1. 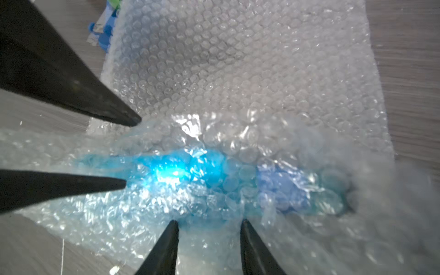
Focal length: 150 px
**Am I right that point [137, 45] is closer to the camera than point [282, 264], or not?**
No

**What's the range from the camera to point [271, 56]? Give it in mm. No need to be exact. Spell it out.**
One hundred forty-six millimetres

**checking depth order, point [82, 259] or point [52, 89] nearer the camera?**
Point [52, 89]

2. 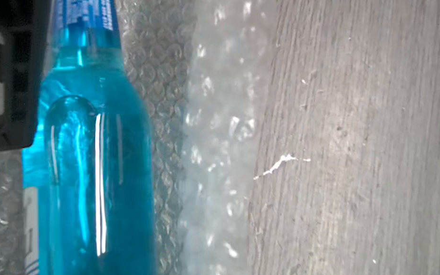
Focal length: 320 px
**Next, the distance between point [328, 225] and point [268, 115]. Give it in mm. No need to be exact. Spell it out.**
Sixty-one millimetres

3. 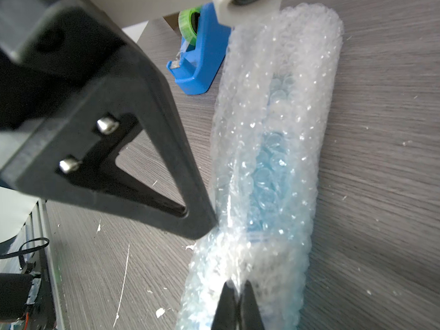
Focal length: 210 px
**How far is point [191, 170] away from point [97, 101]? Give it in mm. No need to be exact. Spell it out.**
Thirty-nine millimetres

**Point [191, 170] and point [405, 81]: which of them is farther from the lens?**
Point [405, 81]

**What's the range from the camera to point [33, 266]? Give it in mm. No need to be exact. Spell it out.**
Four hundred thirty-one millimetres

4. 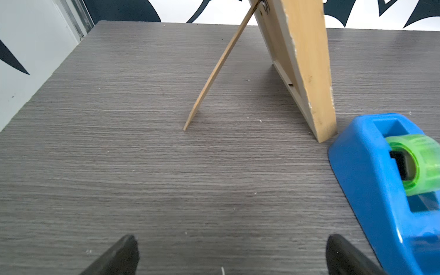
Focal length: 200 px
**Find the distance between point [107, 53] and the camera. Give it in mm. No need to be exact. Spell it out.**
Three hundred thirty-eight millimetres

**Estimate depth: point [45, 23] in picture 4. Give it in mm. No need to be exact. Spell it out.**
Three hundred forty-eight millimetres

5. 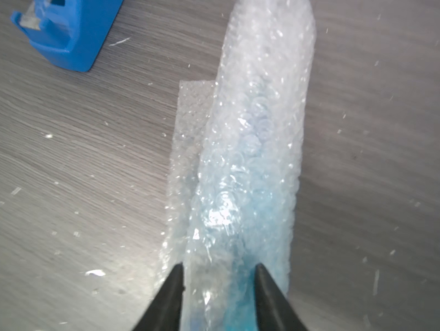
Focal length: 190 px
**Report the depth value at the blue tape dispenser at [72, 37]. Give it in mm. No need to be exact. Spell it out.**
One hundred seventy-one millimetres

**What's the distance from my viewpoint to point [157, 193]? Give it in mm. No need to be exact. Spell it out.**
One hundred sixty-eight millimetres

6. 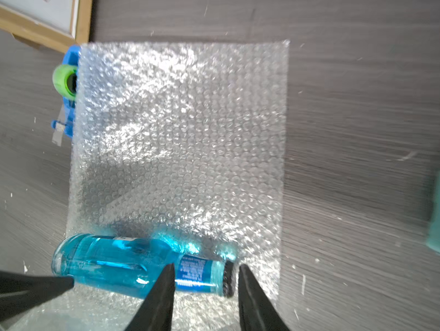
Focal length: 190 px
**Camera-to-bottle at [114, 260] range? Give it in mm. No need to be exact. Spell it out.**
One hundred ninety millimetres

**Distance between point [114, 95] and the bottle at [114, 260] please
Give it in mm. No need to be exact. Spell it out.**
One hundred eighty-one millimetres

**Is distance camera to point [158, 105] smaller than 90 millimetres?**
No

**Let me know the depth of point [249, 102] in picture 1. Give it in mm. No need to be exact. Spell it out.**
One hundred thirty-eight millimetres

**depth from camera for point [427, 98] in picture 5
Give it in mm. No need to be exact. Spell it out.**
One hundred fifty-three millimetres

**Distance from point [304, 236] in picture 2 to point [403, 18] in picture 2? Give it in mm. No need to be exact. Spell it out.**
One hundred twenty-seven millimetres

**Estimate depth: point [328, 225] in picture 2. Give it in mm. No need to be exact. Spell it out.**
One hundred seventy-one millimetres

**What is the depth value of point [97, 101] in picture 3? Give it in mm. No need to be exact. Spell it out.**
Seventy-two millimetres

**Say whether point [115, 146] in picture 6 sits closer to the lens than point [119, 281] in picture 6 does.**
No

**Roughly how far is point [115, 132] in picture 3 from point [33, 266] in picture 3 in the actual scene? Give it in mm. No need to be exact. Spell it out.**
Five hundred millimetres

